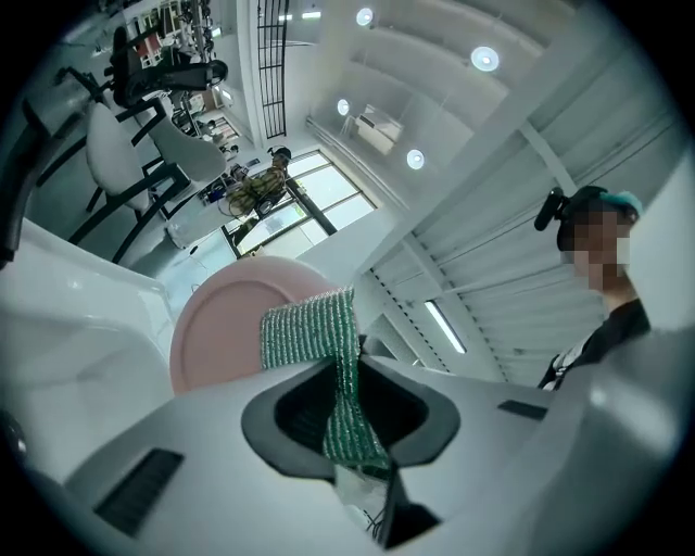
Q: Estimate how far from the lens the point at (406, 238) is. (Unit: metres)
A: 2.252 m
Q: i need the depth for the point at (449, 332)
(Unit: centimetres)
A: 232.3 cm
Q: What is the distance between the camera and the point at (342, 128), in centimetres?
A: 440.0 cm
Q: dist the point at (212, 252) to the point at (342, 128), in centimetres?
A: 549.9 cm
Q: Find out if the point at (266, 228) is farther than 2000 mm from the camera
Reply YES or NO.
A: YES
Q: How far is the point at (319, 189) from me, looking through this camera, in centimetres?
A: 469.7 cm
